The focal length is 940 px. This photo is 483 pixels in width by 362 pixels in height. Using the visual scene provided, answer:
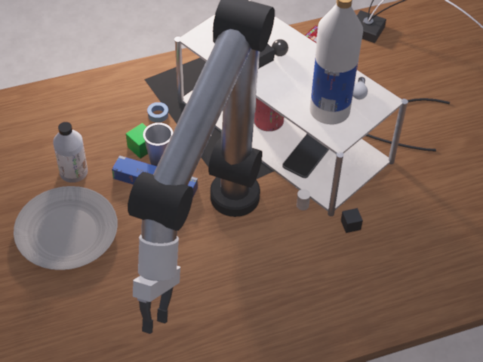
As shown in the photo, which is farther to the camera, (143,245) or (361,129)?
(361,129)

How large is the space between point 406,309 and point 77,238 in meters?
0.720

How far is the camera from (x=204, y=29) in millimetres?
2168

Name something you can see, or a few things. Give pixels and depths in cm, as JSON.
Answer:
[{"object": "bottle", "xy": [336, 64], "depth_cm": 185.1}, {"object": "block", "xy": [136, 141], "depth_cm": 215.8}]

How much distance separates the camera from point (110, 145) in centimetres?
221.5

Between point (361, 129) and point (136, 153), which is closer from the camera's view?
point (361, 129)

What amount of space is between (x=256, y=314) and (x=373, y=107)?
0.511 m

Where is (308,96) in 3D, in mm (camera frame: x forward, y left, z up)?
(2040, -145, 185)

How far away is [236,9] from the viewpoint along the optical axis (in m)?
1.713

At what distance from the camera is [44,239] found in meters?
2.038

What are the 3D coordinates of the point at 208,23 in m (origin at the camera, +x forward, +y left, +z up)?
(2.181, 0.076, 0.366)

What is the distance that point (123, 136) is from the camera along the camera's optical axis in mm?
2232

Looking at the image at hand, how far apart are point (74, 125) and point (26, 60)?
3.620ft

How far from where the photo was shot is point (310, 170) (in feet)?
7.071

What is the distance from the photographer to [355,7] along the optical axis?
3.463 m

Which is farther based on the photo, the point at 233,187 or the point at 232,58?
the point at 233,187

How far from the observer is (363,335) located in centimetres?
190.7

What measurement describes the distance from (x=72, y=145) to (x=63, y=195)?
122 millimetres
